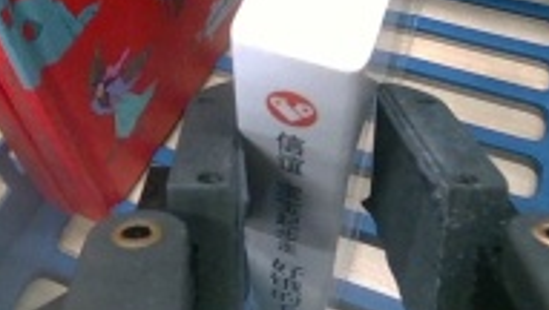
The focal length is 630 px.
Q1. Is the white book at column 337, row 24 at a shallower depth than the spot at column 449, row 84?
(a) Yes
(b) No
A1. (a)

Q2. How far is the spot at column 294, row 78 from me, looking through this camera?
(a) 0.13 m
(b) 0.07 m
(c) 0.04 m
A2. (b)

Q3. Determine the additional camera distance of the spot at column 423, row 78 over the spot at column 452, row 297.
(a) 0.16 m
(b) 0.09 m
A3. (a)

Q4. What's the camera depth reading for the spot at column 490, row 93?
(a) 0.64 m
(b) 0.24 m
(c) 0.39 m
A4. (b)

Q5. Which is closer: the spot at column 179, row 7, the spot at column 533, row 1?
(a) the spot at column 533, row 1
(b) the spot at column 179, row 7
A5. (b)

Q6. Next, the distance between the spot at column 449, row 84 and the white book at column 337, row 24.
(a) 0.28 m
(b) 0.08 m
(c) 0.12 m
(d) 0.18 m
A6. (d)

